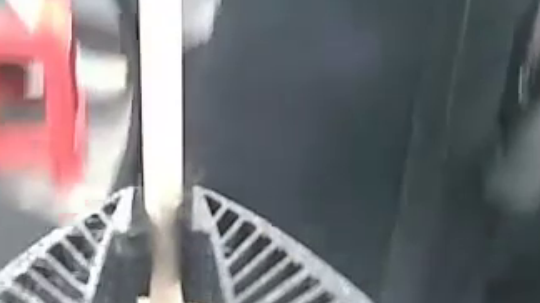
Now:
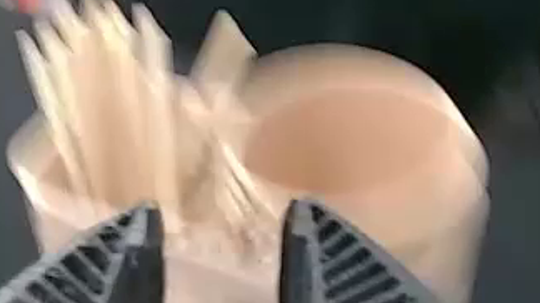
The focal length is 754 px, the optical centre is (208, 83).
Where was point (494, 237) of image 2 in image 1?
out of view
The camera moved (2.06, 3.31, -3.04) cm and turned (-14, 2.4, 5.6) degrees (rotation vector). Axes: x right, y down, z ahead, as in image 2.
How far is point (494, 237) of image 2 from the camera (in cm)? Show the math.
Match in image 1: out of view, so can't triangulate
Estimated depth ≈ 41.7 cm
